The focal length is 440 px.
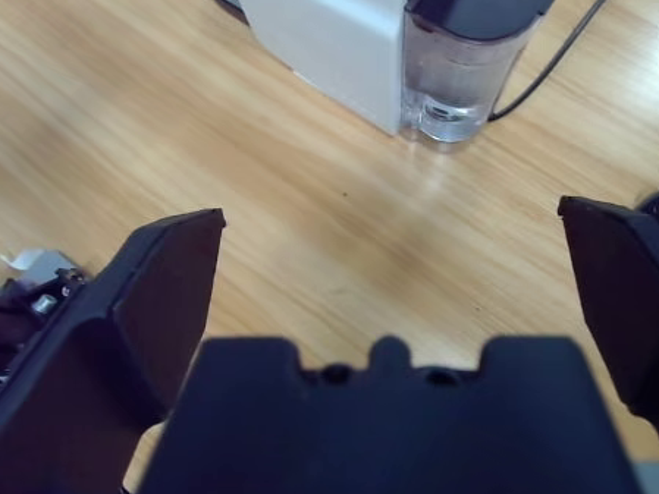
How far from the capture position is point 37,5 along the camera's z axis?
1.645ft

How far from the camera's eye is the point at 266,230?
41.2 cm

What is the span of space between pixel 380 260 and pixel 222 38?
0.939ft

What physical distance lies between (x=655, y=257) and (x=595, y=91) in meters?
0.414

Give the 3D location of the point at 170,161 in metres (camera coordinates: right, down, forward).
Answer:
(-0.151, -0.082, 0.440)

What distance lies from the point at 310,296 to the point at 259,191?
11.2cm

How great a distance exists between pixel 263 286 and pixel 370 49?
21.8 centimetres

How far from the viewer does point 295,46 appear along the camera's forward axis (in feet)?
1.275

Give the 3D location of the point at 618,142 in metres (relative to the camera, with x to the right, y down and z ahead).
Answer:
(0.277, -0.100, 0.385)

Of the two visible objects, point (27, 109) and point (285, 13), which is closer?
point (285, 13)

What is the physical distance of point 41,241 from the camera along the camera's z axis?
0.438m

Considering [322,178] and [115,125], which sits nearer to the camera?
[322,178]

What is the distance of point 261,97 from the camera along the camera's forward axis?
17.46 inches

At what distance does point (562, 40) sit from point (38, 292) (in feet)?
1.754

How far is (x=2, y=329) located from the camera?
34.9 centimetres

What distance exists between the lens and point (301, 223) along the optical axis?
1.342ft

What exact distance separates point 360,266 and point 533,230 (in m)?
0.162

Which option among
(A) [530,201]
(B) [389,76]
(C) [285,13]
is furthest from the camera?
(A) [530,201]

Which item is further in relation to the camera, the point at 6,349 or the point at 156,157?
the point at 156,157

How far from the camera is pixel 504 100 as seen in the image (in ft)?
1.343

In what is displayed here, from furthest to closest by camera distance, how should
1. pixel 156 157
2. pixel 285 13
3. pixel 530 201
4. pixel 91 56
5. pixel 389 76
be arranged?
pixel 91 56
pixel 156 157
pixel 530 201
pixel 285 13
pixel 389 76

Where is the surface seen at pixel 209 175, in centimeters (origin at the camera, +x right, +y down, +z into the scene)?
(-11.3, -6.9, 43.2)

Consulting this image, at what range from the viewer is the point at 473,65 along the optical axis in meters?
0.267
